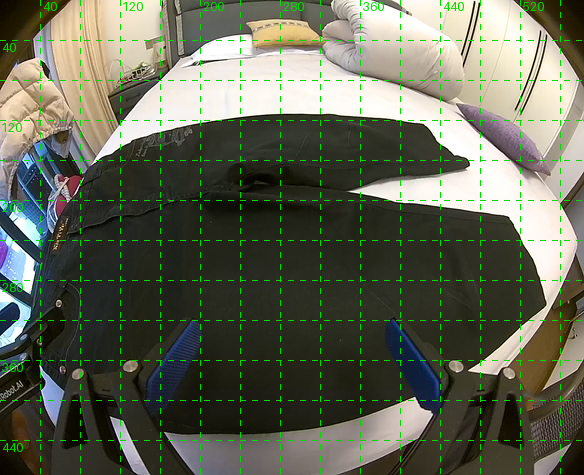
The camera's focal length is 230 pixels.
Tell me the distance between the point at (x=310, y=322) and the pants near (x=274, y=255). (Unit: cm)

6.9 cm.

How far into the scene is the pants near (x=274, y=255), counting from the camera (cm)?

20.9 cm.

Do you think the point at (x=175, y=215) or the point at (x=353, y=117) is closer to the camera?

The point at (x=175, y=215).

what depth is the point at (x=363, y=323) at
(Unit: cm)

17.7 cm.

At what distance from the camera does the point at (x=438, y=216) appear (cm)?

25.3 cm.

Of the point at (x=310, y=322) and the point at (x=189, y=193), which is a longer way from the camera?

The point at (x=189, y=193).

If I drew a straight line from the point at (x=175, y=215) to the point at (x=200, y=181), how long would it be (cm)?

5.8 cm.

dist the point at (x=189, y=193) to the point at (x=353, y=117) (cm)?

37.2 cm.

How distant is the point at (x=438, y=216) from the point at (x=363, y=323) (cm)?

19.1 cm.

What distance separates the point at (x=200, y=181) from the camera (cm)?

25.6 cm.

